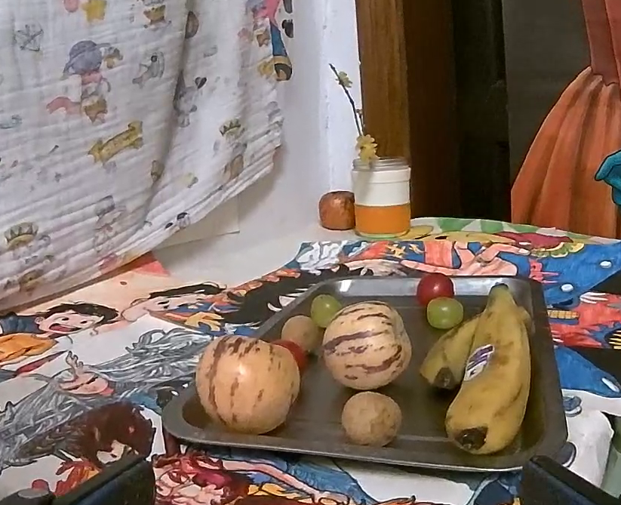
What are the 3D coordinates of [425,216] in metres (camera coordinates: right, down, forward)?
(0.183, -0.060, 0.897)

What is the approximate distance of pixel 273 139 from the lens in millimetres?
761

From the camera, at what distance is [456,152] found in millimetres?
992

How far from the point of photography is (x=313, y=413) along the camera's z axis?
11.65 inches

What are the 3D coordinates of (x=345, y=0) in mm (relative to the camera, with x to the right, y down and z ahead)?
(51, -407, 843)

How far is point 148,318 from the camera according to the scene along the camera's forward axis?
461mm

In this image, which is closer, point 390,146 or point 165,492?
point 165,492

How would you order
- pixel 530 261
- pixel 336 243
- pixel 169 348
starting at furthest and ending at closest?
pixel 336 243 → pixel 530 261 → pixel 169 348

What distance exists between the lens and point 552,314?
419mm

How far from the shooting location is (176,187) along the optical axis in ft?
2.097

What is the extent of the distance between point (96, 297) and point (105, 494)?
1.584ft

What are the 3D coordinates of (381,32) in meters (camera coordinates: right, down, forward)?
(0.105, -0.341, 0.819)

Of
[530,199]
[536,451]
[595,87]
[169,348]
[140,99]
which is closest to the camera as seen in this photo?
[536,451]

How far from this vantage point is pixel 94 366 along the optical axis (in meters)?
0.376

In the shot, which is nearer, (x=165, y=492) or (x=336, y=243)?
(x=165, y=492)

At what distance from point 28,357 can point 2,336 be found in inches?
2.77

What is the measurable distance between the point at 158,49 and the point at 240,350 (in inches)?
17.01

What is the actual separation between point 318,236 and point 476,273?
32.8 cm

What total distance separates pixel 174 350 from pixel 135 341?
0.039 m

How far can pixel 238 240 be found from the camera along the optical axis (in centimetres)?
75.7

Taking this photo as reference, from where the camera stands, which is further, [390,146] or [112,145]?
[390,146]

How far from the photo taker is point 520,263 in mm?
509

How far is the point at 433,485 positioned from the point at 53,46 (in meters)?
0.496
